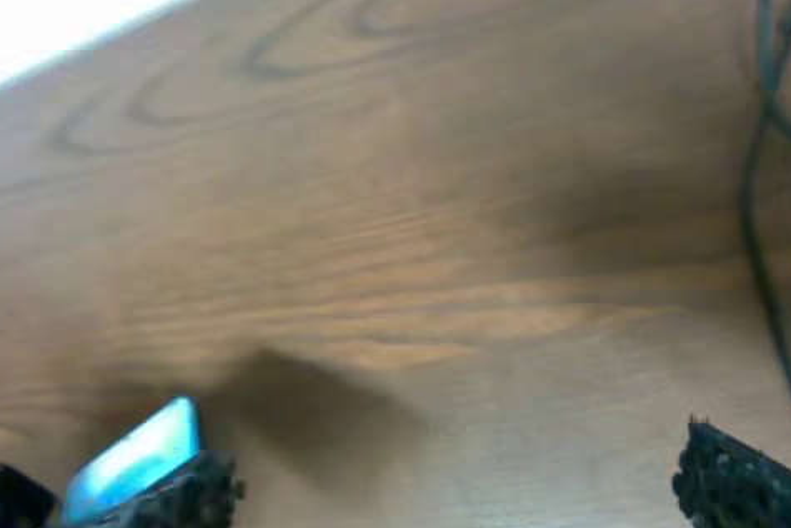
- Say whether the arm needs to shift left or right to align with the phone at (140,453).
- Left
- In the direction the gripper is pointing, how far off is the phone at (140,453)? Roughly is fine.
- 13 cm
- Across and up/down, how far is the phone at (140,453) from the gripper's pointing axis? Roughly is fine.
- Left: 14 cm, down: 11 cm
